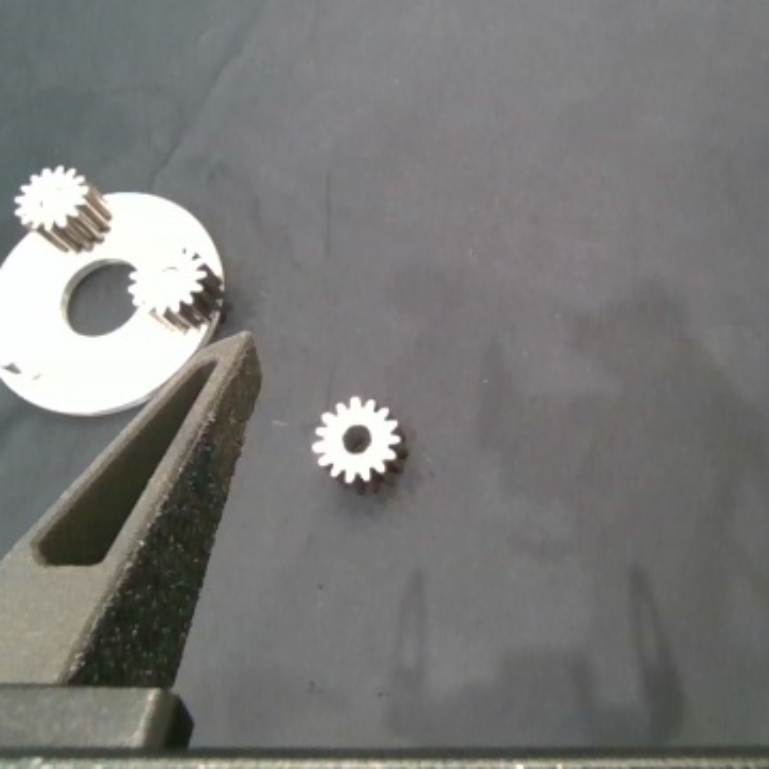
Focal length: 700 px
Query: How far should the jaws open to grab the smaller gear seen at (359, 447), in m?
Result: I'd estimate 0.038 metres.
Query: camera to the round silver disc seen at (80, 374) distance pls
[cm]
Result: That's 38.1 centimetres.
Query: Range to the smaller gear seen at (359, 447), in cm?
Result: About 35.1 centimetres from the camera.
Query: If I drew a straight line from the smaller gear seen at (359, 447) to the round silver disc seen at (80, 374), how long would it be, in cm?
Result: About 16.6 centimetres apart.
